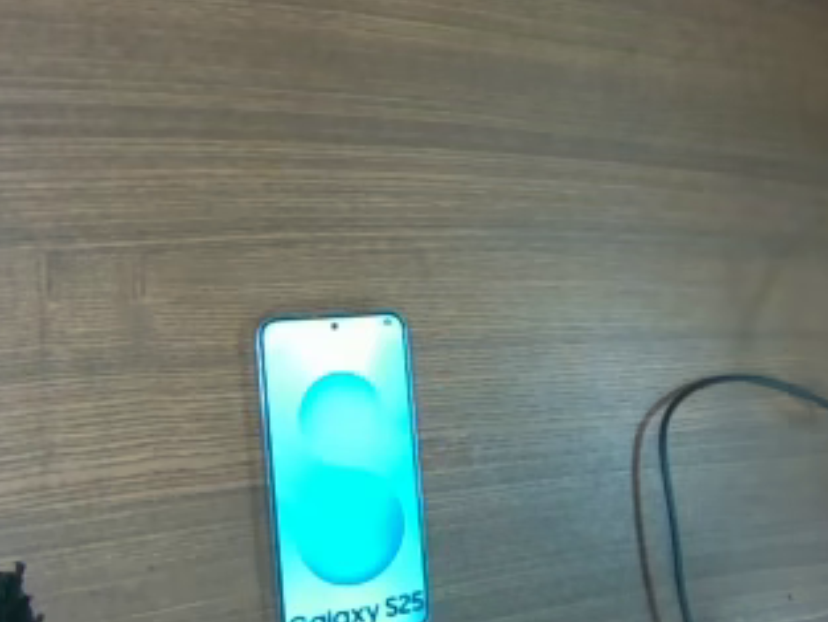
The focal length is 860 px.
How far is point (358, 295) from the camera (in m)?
0.404
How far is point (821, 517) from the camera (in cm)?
53.0
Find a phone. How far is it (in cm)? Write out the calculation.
Position in the image: (334, 371)
Opposite edges: (270, 487), (418, 474)
Apparent size = sqrt((418 - 270)^2 + (487 - 474)^2) = 149 px
Real size: about 6.8 cm
Distance = focal length * real size / apparent size = 860 * 6.8 / 149 = 39.2 cm
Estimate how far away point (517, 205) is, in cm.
45.0
